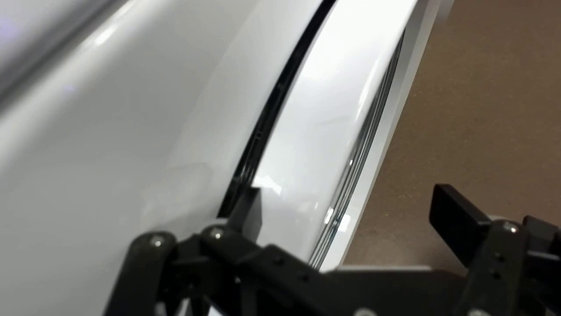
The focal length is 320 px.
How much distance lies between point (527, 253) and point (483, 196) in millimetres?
925

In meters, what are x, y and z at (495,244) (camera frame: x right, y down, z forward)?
(0.065, 0.026, 0.098)

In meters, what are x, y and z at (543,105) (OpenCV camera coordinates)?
(0.818, -0.170, 1.010)

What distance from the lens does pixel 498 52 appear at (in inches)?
44.61

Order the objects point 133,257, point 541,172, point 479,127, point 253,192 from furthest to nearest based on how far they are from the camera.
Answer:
point 479,127 → point 541,172 → point 253,192 → point 133,257

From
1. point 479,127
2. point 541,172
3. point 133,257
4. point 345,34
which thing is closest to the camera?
point 133,257

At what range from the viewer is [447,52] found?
1153 mm

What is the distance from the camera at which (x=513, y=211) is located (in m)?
0.861

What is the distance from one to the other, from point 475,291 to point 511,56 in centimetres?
133.9

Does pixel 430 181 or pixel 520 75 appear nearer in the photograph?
pixel 430 181

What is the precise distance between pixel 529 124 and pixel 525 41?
0.371 m

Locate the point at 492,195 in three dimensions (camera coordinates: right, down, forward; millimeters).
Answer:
(579, 101, 886)

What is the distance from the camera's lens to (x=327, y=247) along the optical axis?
51.8 centimetres

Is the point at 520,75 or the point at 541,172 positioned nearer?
the point at 541,172

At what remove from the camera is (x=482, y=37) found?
117.3 centimetres

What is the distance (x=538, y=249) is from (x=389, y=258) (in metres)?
0.782

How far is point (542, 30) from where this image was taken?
1160mm

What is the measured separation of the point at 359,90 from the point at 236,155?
2.66 inches

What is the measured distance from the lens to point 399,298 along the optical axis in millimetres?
84

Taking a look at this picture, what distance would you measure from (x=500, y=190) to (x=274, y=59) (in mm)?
964

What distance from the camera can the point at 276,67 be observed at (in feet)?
0.510

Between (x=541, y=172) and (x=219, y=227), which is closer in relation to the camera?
(x=219, y=227)

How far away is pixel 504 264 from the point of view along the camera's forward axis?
8.8 cm
